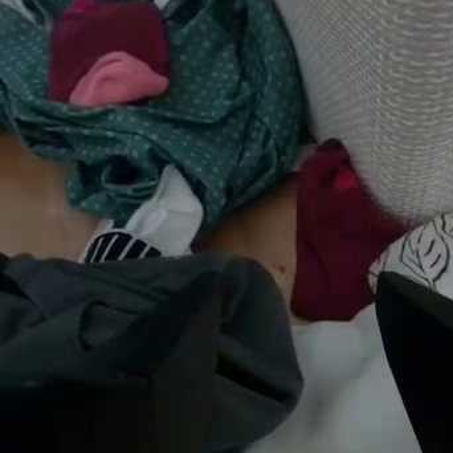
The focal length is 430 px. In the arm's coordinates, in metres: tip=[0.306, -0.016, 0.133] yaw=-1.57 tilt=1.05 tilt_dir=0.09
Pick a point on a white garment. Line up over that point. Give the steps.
White garment: at (347, 419)
Where the gripper would land: (322, 412)
Error right in the image ≈ 0.011 m
Error up in the image ≈ -0.004 m
Image right, in the arm's axes = (cos(yaw), sin(yaw)) = (cos(-1.57), sin(-1.57)) = (0.001, -1.000)
Image up, in the arm's axes = (-sin(yaw), cos(yaw)) = (1.000, 0.001)
Move = error right × image right + error up × image up = 0.011 × (0.001, -1.000) + (-0.004) × (1.000, 0.001) = (-0.004, -0.011) m
Goal = tip + move = (0.306, -0.016) + (-0.004, -0.011) = (0.302, -0.027) m
Distance to move = √((-0.004)² + (-0.011)²) = 0.012 m
Lined up before the move (within 0.02 m)? 0.012 < 0.02, so yes
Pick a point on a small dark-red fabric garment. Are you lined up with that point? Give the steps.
Small dark-red fabric garment: at (100, 28)
Where the gripper would land: (322, 412)
Error right in the image ≈ -0.116 m
Error up in the image ≈ 0.208 m
Image right, in the arm's axes = (cos(yaw), sin(yaw)) = (cos(-1.57), sin(-1.57)) = (0.001, -1.000)
Image up, in the arm's axes = (-sin(yaw), cos(yaw)) = (1.000, 0.001)
Move = error right × image right + error up × image up = -0.116 × (0.001, -1.000) + 0.208 × (1.000, 0.001) = (0.208, 0.116) m
Goal = tip + move = (0.306, -0.016) + (0.208, 0.116) = (0.514, 0.100) m
Distance to move = √(0.208² + 0.116²) = 0.238 m
Lined up (within 0.02 m)? 0.238 ≥ 0.02, so no
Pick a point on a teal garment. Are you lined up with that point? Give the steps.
Teal garment: at (217, 127)
Where the gripper would land: (322, 412)
Error right in the image ≈ -0.050 m
Error up in the image ≈ 0.165 m
Image right, in the arm's axes = (cos(yaw), sin(yaw)) = (cos(-1.57), sin(-1.57)) = (0.001, -1.000)
Image up, in the arm's axes = (-sin(yaw), cos(yaw)) = (1.000, 0.001)
Move = error right × image right + error up × image up = -0.050 × (0.001, -1.000) + 0.165 × (1.000, 0.001) = (0.165, 0.050) m
Goal = tip + move = (0.306, -0.016) + (0.165, 0.050) = (0.471, 0.034) m
Distance to move = √(0.165² + 0.050²) = 0.172 m
Lined up (within 0.02 m)? 0.172 ≥ 0.02, so no
